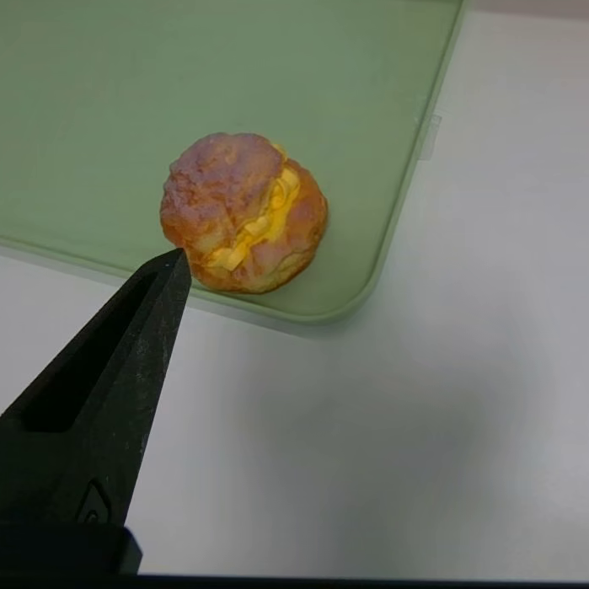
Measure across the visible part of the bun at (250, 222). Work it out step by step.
Real span ≈ 7.5 cm
Edge pixels: (189, 146), (294, 277)
Apparent span = √((294 − 189)² + (277 − 146)²) = 168 px
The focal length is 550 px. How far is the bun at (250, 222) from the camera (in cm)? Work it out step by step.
Depth = focal length × real span / apparent span = 550 × 7.5 / 168 = 24.6 cm
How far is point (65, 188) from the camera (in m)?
0.323
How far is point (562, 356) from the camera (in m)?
0.242
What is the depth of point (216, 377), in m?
0.264
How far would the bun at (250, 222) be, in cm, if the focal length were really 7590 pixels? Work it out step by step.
Depth = focal length × real span / apparent span = 7590 × 7.5 / 168 = 338.8 cm
